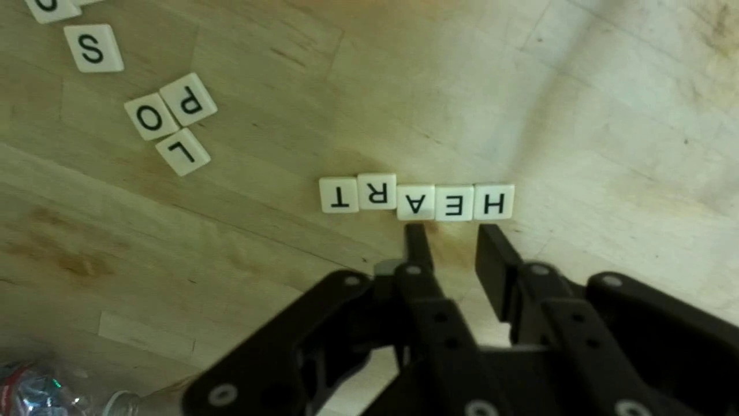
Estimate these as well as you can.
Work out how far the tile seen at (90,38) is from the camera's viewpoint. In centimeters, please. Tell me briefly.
Around 17.7 centimeters.
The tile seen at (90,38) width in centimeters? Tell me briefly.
Maybe 2.0 centimeters.
